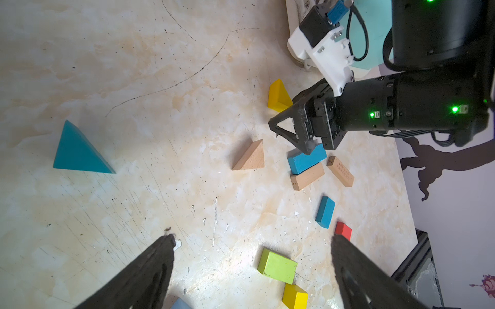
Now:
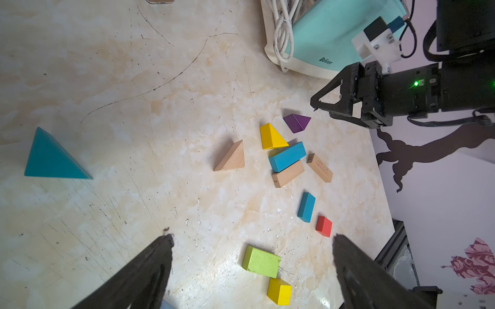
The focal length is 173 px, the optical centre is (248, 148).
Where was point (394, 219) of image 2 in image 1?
[418, 230]
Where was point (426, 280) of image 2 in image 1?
[450, 297]
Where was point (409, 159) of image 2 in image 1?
[438, 166]
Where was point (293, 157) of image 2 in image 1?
[313, 159]
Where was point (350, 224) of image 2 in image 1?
[370, 232]
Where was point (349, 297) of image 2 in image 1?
on the gripper
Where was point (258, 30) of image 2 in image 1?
[281, 25]
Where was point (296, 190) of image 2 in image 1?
[315, 194]
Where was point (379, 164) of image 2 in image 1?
[403, 169]
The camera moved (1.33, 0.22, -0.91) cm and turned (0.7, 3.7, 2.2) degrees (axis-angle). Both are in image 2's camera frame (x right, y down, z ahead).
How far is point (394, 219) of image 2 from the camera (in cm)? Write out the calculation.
In image 1: (418, 230)
Lens distortion: small
Without the rotation = (418, 230) rotated by (-0.7, -3.7, -2.2) degrees = (401, 222)
Shift in x = 401 − 394 = 7 px, too small to triangulate
Estimated depth ≈ 63.5 cm
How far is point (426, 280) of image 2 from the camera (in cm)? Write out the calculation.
In image 1: (450, 297)
Lens distortion: small, but non-square pixels can throw off triangulation
Estimated depth ≈ 59.0 cm
